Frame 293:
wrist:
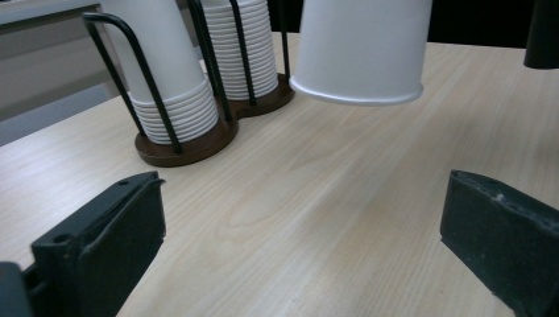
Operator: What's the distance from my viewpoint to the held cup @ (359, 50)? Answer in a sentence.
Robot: The distance between the camera and the held cup @ (359, 50) comes out to 132 millimetres.
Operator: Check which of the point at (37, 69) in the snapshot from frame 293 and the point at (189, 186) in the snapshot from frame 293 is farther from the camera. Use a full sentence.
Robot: Of the point at (37, 69) in the snapshot from frame 293 and the point at (189, 186) in the snapshot from frame 293, the one sitting further away is the point at (37, 69) in the snapshot from frame 293.
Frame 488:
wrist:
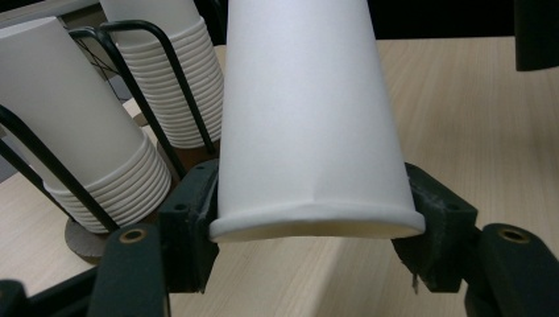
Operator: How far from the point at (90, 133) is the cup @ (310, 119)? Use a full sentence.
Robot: The distance from the cup @ (310, 119) to the point at (90, 133) is 164 millimetres.
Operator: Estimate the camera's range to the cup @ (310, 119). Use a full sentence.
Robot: The image puts the cup @ (310, 119) at a depth of 63 millimetres.
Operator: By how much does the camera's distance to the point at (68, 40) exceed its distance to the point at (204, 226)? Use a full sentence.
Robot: With the point at (204, 226) set to zero depth, the point at (68, 40) sits at 92 millimetres.
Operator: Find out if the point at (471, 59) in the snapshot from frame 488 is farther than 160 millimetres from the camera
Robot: yes
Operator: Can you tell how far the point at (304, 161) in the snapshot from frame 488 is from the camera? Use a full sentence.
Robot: The point at (304, 161) in the snapshot from frame 488 lies at roughly 61 millimetres from the camera.
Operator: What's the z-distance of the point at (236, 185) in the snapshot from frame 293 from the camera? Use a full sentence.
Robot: The depth of the point at (236, 185) in the snapshot from frame 293 is 235 millimetres.
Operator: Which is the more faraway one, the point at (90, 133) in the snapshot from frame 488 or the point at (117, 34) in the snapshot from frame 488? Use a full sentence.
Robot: Of the point at (90, 133) in the snapshot from frame 488 and the point at (117, 34) in the snapshot from frame 488, the one farther from the camera is the point at (117, 34) in the snapshot from frame 488.
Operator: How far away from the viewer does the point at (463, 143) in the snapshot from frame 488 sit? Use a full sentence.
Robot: The distance between the lens and the point at (463, 143) in the snapshot from frame 488 is 229 millimetres.
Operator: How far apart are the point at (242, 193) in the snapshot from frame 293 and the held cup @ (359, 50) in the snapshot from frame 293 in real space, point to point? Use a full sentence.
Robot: The point at (242, 193) in the snapshot from frame 293 and the held cup @ (359, 50) in the snapshot from frame 293 are 138 millimetres apart.
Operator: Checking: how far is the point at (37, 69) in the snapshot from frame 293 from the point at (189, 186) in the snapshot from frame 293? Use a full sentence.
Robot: The Euclidean distance from the point at (37, 69) in the snapshot from frame 293 to the point at (189, 186) in the snapshot from frame 293 measures 1482 millimetres.
